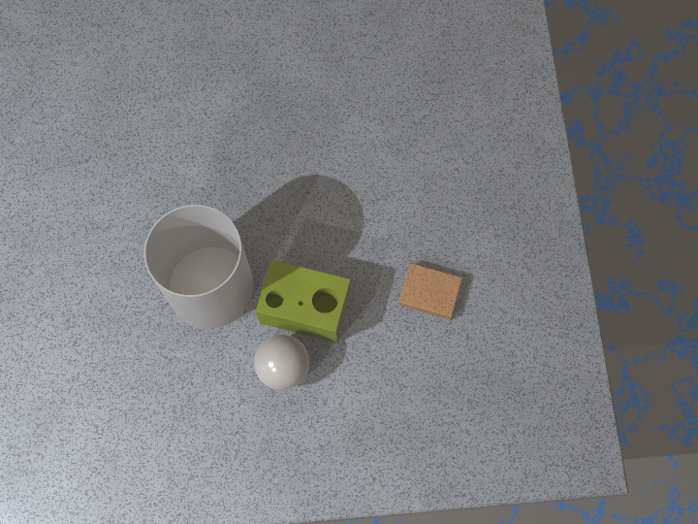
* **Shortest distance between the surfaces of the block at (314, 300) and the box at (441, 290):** 2.1 inches
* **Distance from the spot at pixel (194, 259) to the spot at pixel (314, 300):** 5.8 inches
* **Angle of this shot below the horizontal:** 71°
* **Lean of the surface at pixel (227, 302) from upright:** 0°
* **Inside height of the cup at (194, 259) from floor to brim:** 4.7 inches
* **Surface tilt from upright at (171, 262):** 1°
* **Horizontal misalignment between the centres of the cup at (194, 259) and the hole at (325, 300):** 5.1 inches
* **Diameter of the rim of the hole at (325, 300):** 1.1 inches
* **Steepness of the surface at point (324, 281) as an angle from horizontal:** 0°
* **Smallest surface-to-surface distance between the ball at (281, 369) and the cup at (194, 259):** 1.8 inches
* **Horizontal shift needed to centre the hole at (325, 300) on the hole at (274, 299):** 2.0 inches
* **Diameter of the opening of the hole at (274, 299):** 0.7 inches
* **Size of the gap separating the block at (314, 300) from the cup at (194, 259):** 0.6 inches
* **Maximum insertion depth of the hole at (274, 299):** 1.0 inches
